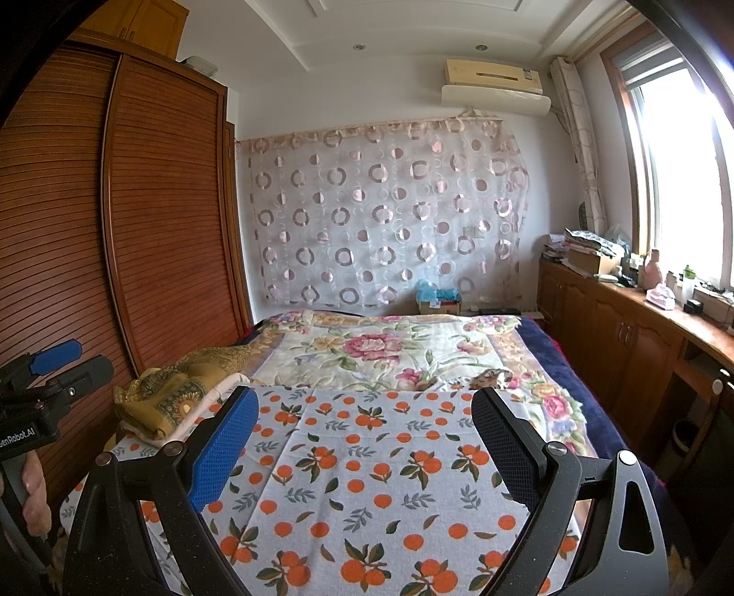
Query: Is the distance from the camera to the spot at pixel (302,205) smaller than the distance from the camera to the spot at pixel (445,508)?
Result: no
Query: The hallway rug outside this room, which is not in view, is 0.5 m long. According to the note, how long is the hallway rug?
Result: 0.5 m
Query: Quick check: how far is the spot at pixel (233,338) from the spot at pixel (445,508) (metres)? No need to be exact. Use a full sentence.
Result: The estimated distance from the spot at pixel (445,508) to the spot at pixel (233,338) is 1.3 m.
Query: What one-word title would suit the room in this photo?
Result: Bedroom
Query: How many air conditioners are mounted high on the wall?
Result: There is one air conditioner on the wall.
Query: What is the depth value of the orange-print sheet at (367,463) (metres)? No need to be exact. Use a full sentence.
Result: Relative to the camera, the orange-print sheet at (367,463) sits at a depth of 0.3 m.
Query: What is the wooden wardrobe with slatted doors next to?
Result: The wardrobe is next to the bed, on its left side.
